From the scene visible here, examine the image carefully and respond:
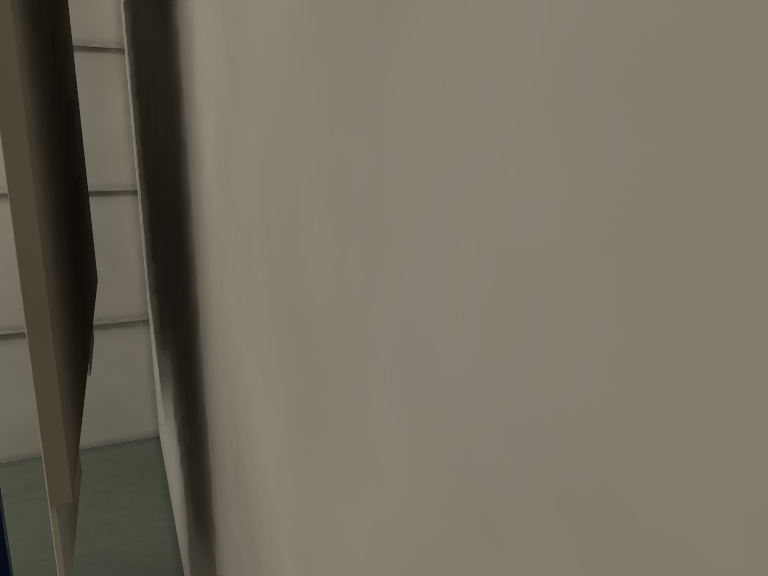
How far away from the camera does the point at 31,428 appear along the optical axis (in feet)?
9.09

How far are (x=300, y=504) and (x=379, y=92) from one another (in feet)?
0.96

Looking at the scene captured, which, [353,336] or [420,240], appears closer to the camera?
[420,240]

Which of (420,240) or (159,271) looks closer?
(420,240)

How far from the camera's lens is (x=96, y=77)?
261.8cm

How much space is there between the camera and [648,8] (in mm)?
118

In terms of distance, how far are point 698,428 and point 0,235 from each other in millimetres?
2994

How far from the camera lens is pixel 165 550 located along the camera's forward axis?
2.12 meters

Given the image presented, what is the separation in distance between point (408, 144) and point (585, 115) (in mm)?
91

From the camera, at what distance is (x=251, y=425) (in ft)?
1.87

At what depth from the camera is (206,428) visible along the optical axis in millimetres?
944

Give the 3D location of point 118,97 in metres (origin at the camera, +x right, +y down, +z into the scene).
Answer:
(-1.155, -0.828, 2.665)

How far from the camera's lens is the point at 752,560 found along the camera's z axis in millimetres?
108

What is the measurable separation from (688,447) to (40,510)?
2.78 meters

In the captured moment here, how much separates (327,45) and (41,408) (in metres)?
0.75

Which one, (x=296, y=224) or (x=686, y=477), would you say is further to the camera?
(x=296, y=224)

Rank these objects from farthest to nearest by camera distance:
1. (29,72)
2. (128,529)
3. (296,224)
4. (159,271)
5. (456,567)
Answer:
1. (128,529)
2. (159,271)
3. (29,72)
4. (296,224)
5. (456,567)

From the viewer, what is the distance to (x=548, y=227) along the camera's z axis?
0.15 meters

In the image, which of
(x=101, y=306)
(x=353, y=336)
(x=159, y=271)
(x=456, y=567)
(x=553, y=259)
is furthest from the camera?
(x=101, y=306)

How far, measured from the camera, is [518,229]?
16.3 centimetres

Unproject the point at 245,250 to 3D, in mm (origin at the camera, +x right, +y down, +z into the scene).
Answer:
(-118, -32, 520)

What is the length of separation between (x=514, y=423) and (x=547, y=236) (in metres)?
0.06

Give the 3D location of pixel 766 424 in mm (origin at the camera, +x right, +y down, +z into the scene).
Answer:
(65, 23, 104)
